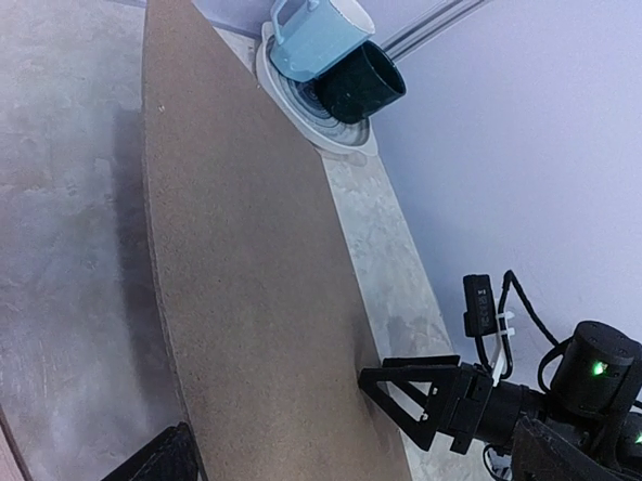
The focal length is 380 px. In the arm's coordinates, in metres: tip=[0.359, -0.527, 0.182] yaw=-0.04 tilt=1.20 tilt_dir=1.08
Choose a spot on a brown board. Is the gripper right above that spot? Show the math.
Brown board: at (271, 341)
Where the gripper would land: (244, 451)
Offset right in the image ~ 0.023 m
Offset up in the image ~ 0.054 m
Image right, in the arm's axes = (cos(yaw), sin(yaw)) = (cos(-0.04), sin(-0.04)) = (0.999, -0.040)
Image up, in the arm's axes = (-sin(yaw), cos(yaw)) = (0.040, 0.999)
Move = offset right * image right + offset up * image up = 0.023 * (0.999, -0.040) + 0.054 * (0.040, 0.999) = (0.025, 0.053) m
Goal = tip + move = (0.359, -0.527) + (0.025, 0.053) = (0.384, -0.474) m
Distance to move = sqrt(0.025**2 + 0.053**2) = 0.059 m
Lined up (within 0.02 m)? 0.059 >= 0.02, so no
